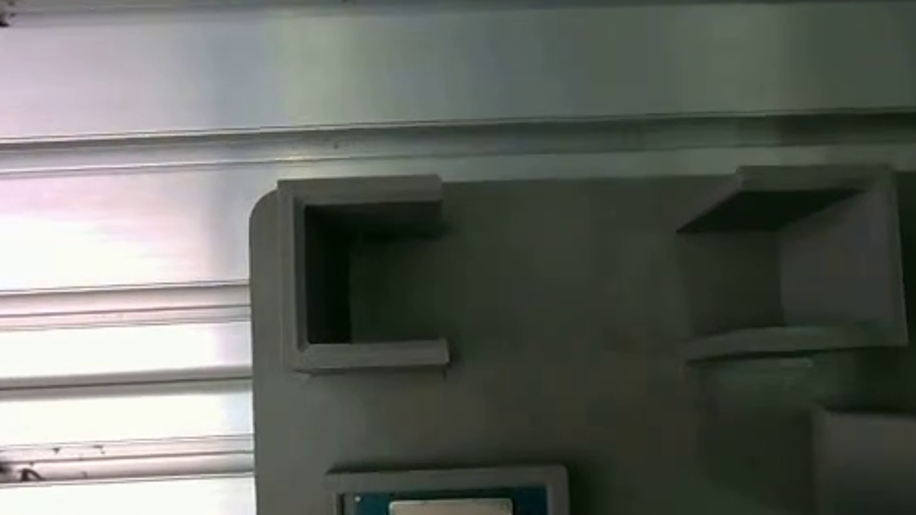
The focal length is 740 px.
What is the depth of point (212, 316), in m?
0.191
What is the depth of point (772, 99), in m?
0.196
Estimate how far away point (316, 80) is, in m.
0.194
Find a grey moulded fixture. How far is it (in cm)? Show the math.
Location: (792, 251)
Endpoints: (681, 268), (900, 251)
Apparent span = √((900 - 681)² + (268 - 251)²) = 220 px
Physical span ≈ 5.0 cm
Distance = focal length × physical span / apparent span = 740 × 5.0 / 220 = 16.8 cm
